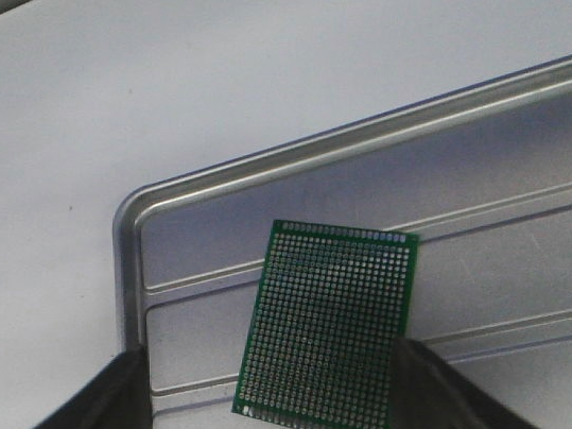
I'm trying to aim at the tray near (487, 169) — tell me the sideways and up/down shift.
Right: 8.5 centimeters, up: 2.6 centimeters.
